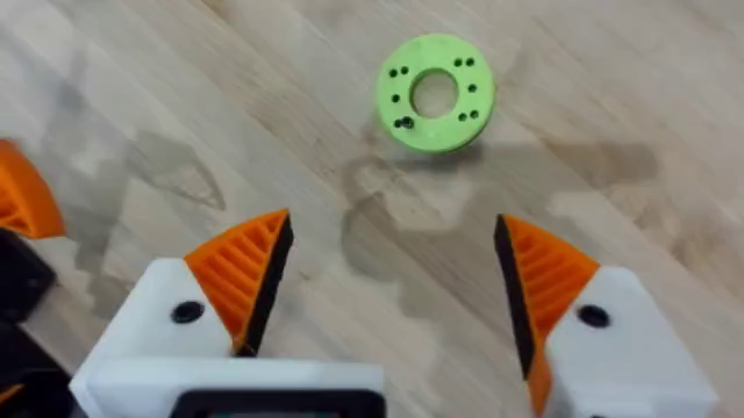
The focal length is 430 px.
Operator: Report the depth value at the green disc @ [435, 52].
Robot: Depth: 31.6 cm.
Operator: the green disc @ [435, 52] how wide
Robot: My estimate is 8.7 cm.
